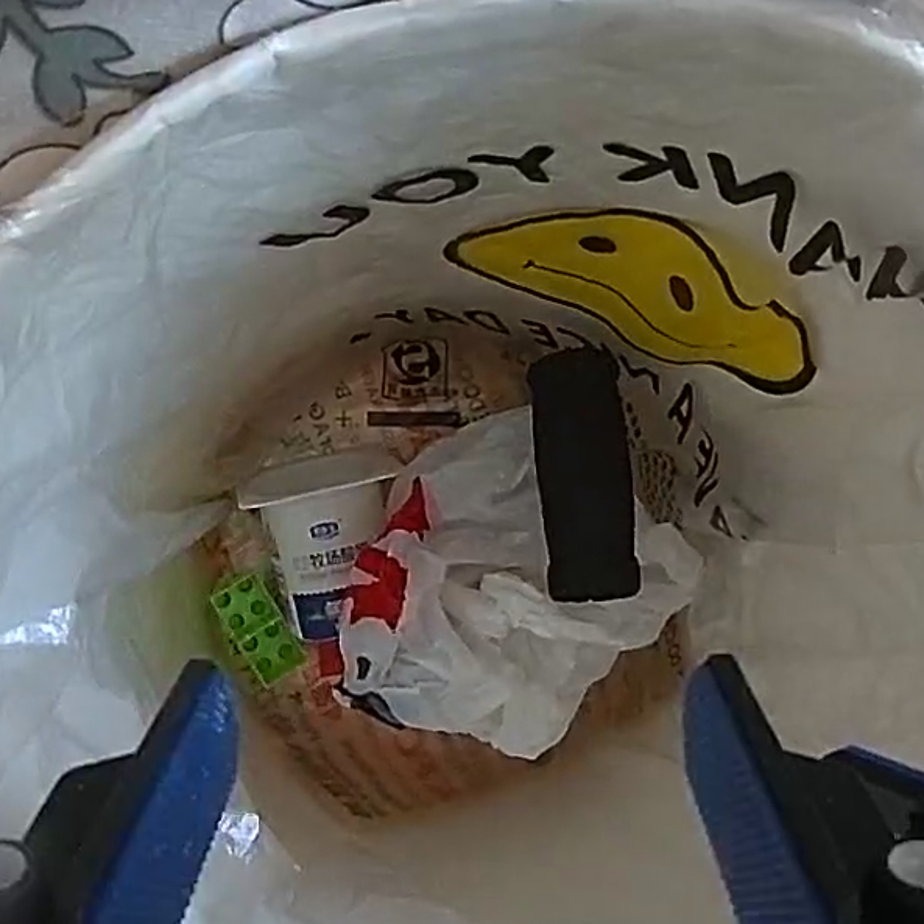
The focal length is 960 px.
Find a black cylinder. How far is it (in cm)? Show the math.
Location: (585, 485)
Edges: (570, 348), (598, 602)
Size in the image = √((598 - 570)² + (602 - 348)²) = 256 px
Physical size ≈ 8.9 cm
Depth = focal length · physical size / size in the image = 960 · 8.9 / 256 = 33.4 cm
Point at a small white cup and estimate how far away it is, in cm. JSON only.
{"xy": [321, 539], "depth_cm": 34.7}
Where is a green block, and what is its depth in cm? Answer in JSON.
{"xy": [253, 627], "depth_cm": 36.4}
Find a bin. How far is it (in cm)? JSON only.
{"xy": [770, 94], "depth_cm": 15.5}
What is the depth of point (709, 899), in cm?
24.9
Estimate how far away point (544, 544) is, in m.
0.330
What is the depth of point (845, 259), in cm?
19.6
